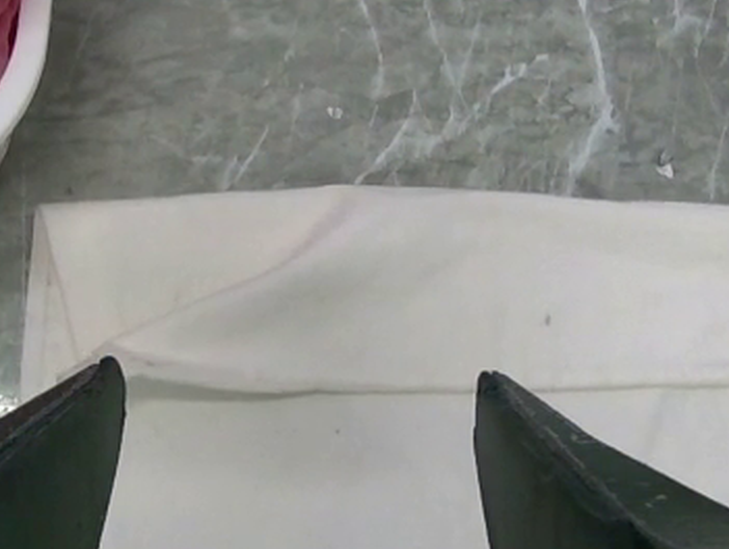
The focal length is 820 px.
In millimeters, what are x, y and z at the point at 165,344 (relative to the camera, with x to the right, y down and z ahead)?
(-83, 29, 335)

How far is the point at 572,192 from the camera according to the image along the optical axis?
411 millimetres

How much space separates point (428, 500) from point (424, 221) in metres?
0.126

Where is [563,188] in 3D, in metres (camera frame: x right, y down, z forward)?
(0.099, -0.043, 0.410)

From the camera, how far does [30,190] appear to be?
1.120 feet

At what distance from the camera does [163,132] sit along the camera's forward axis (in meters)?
0.364

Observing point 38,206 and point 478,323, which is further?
point 478,323

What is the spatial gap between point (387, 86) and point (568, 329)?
0.146 meters

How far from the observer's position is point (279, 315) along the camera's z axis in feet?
1.155

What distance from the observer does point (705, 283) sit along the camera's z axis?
16.17 inches

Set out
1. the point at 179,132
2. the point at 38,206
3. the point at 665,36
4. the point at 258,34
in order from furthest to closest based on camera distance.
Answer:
the point at 665,36, the point at 258,34, the point at 179,132, the point at 38,206

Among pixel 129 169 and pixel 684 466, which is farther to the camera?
pixel 684 466

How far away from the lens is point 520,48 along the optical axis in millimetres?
428

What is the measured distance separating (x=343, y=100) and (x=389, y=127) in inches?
1.00

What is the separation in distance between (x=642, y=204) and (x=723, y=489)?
0.142m

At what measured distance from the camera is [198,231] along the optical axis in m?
0.352

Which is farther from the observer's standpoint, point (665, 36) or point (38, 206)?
point (665, 36)

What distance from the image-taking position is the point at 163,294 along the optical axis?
13.42 inches

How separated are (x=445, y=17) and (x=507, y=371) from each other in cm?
18.4

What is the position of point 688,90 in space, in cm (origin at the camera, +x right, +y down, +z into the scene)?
(17.6, -10.0, 44.9)

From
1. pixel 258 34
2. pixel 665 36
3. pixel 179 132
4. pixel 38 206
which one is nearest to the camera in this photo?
pixel 38 206

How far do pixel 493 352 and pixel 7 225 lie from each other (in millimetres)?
218

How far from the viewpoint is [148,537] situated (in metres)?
0.314
